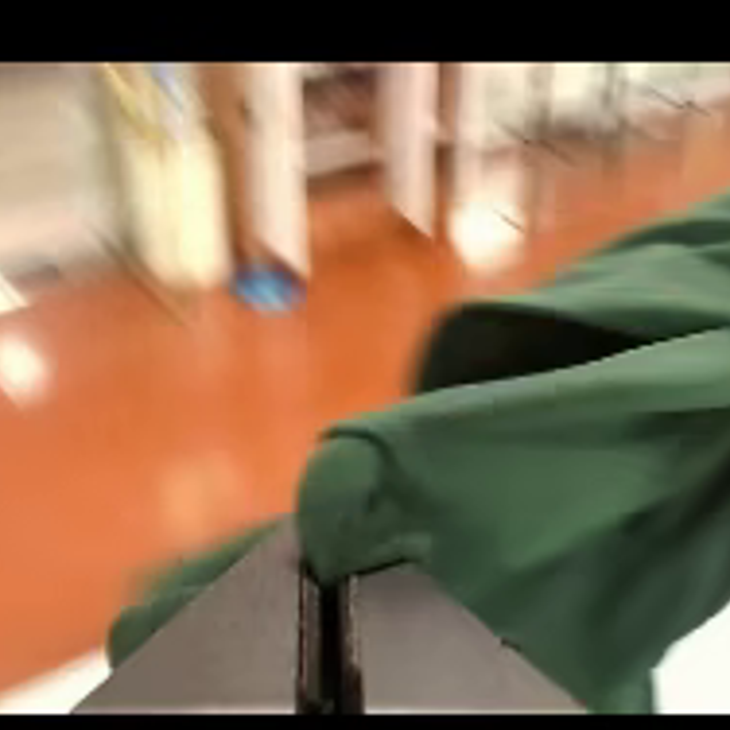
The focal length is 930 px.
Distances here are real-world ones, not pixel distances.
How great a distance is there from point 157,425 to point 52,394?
424mm

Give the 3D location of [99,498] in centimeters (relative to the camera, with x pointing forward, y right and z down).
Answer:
(273.6, -78.9, 39.8)

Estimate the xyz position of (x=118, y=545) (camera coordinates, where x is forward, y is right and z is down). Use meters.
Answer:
(2.584, -0.692, 0.507)

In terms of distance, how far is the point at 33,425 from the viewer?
301.8cm

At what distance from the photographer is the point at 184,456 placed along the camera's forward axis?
2.923 metres

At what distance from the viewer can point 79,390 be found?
3.199 m

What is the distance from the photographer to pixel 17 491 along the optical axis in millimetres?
2734

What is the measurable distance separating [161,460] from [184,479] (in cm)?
12.2

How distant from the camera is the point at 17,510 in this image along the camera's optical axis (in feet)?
8.730

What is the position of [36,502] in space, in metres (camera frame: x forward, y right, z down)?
(2.696, -0.962, 0.404)

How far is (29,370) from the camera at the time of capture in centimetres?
329.6

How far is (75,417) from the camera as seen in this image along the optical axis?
3.066 metres

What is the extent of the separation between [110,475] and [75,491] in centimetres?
11.9

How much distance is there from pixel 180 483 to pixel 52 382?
0.740 meters

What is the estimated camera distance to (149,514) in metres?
2.697

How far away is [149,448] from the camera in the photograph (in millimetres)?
2944

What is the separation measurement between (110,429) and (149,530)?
1.649 ft
